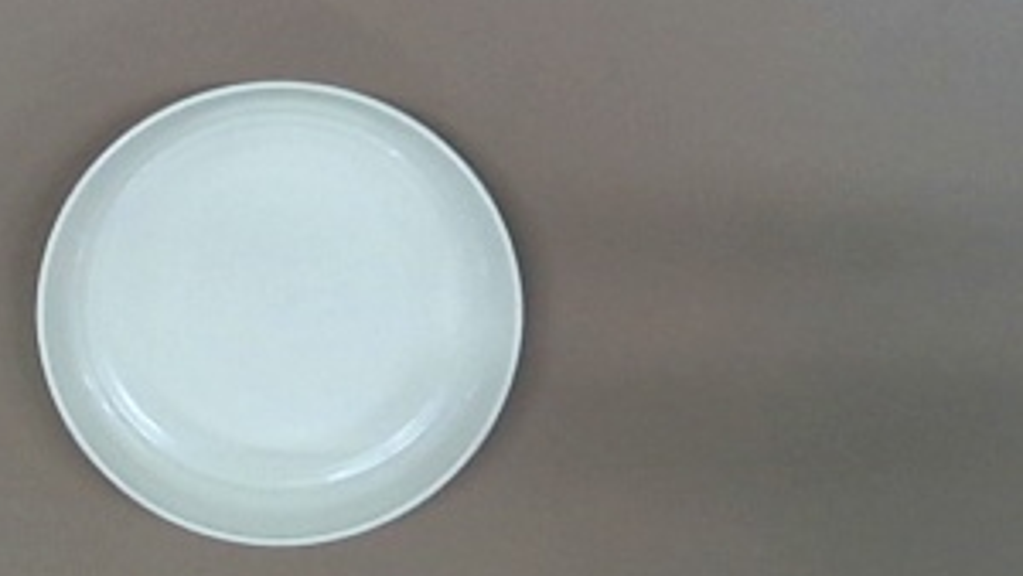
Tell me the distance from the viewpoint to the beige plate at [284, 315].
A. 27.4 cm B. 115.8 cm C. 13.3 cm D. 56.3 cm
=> D
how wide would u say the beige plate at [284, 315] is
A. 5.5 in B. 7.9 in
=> B
